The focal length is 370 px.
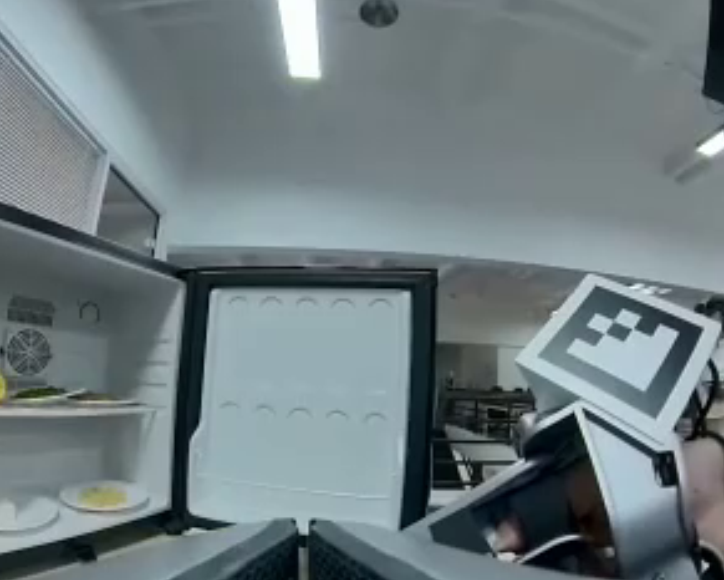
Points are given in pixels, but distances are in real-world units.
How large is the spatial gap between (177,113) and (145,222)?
102.2cm

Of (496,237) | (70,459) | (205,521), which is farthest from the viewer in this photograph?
(496,237)

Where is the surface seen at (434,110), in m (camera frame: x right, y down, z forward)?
(0.663, -1.592, 3.254)

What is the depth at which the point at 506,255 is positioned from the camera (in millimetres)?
3069

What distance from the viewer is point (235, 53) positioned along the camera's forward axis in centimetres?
258.0

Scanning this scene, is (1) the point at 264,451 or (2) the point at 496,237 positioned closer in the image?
(1) the point at 264,451

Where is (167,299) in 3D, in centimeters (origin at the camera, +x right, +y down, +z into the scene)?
(-35.1, 1.3, 62.6)

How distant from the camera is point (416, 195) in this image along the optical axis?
123.32 inches

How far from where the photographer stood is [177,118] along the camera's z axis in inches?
116.38

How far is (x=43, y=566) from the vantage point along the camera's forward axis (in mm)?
310

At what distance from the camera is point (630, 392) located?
0.400 feet

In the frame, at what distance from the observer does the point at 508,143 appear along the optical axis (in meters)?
3.24

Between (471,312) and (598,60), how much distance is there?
2804 millimetres

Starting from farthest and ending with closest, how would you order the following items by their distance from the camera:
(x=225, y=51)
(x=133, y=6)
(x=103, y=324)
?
1. (x=225, y=51)
2. (x=133, y=6)
3. (x=103, y=324)

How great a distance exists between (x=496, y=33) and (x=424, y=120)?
3.092ft

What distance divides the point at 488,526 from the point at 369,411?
0.44 m

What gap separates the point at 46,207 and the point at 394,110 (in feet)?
9.18

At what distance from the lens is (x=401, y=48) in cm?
267.7

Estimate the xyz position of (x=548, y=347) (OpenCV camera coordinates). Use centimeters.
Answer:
(7.8, 2.2, 15.0)

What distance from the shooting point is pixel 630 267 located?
10.276 ft

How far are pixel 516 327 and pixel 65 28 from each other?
4.89 metres

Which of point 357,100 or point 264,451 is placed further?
point 357,100

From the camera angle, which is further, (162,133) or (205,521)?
(162,133)
